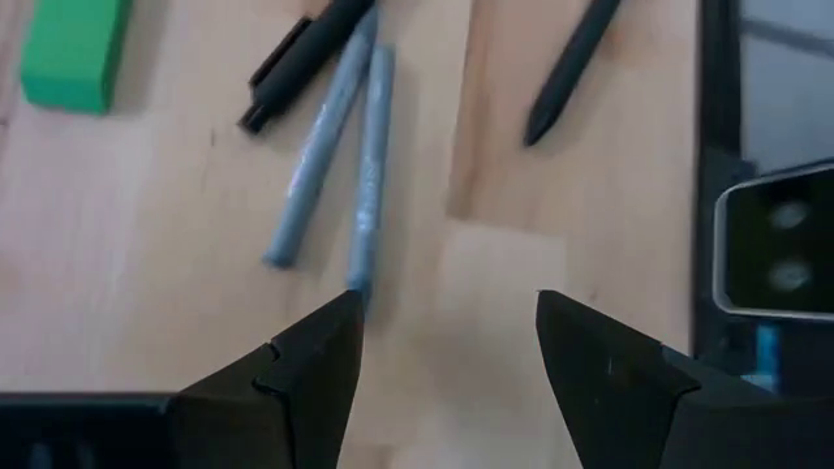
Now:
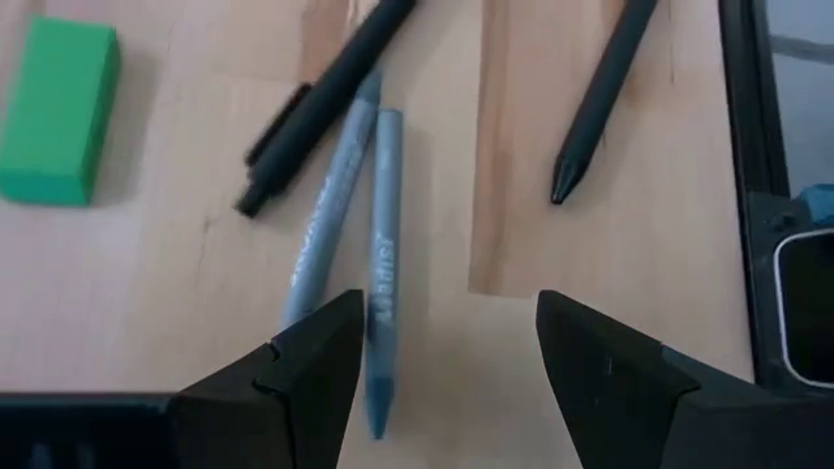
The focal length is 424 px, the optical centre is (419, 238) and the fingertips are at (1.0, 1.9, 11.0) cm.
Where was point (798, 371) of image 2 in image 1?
[724, 302]
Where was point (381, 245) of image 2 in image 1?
[369, 167]
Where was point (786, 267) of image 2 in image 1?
[727, 213]
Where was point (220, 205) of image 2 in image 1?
[226, 120]
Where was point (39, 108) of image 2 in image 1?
[62, 17]
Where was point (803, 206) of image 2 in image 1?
[751, 164]
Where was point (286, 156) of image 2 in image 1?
[287, 81]
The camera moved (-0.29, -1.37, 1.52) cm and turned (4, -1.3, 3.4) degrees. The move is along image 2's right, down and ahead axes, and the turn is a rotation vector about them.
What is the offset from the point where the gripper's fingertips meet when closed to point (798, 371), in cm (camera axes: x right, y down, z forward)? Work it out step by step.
In image 1: (724, 302)
Lens distortion: small
Without the rotation = (724, 302) rotated by (-4, 1.3, -3.4) degrees = (747, 315)
Disparity in y = 315 - 371 = -56 px
Pixels from centre = 315 - 238 = 77 px
Depth = (focal length * move down - pixels from centre * move ahead) / disparity = (424 * (-1.37) - 77 * 1.52) / (-56) = (-580.88 - 117.04) / (-56) = -697.92 / (-56) = 12.5 cm
Right of the camera = (x - centre x) * depth / focal length = (798 - 419) * 12.5 / 424 = 11.2 cm
Down from the camera = (y - centre y) * depth / focal length = (371 - 238) * 12.5 / 424 = 3.9 cm
From the fingertips = (right, down, depth) - fingertips = (11.2, 3.9, 12.5) - (1.0, 1.9, 11.0) = (10.2, 2.0, 1.5) cm
If I closed now, would that point be between the fingertips? no
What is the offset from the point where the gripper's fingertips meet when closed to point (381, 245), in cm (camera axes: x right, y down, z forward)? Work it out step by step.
In image 1: (369, 167)
Lens distortion: small
Without the rotation = (369, 167) rotated by (-4, 1.3, -3.4) degrees = (376, 200)
Disparity in y = 200 - 245 = -45 px
Pixels from centre = 200 - 238 = -38 px
Depth = (focal length * move down - pixels from centre * move ahead) / disparity = (424 * (-1.37) - (-38) * 1.52) / (-45) = (-580.88 - (-57.76)) / (-45) = -523.12 / (-45) = 11.6 cm
Right of the camera = (x - centre x) * depth / focal length = (381 - 419) * 11.6 / 424 = -1.0 cm
Down from the camera = (y - centre y) * depth / focal length = (245 - 238) * 11.6 / 424 = 0.2 cm
From the fingertips = (right, down, depth) - fingertips = (-1.0, 0.2, 11.6) - (1.0, 1.9, 11.0) = (-2.0, -1.7, 0.6) cm
If I closed now, would that point be between the fingertips? maybe
